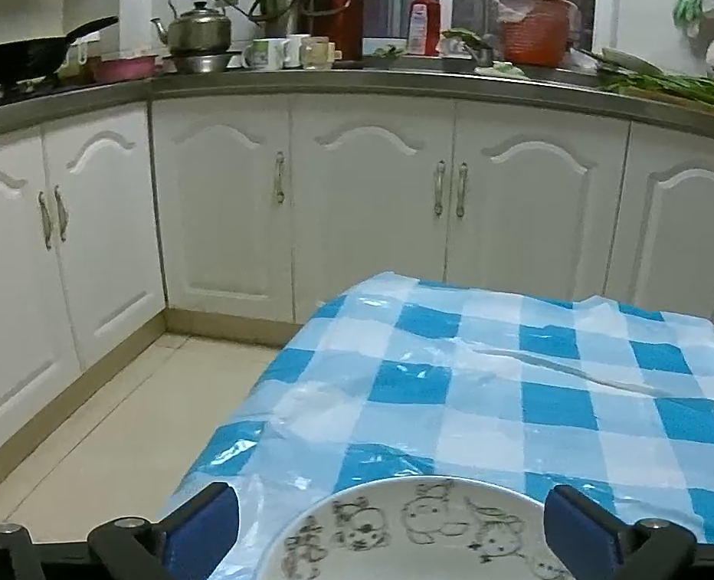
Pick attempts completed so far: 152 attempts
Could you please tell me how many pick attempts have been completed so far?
152 attempts
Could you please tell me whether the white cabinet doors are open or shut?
The white cabinet doors are shut.
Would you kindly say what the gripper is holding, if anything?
The gripper does not appear to be holding anything, as its fingers are spread apart.
How much deeper does the spot at (177, 398) sit in the image than the cartoon plate at (402, 568)? [inches]
43.0 inches.
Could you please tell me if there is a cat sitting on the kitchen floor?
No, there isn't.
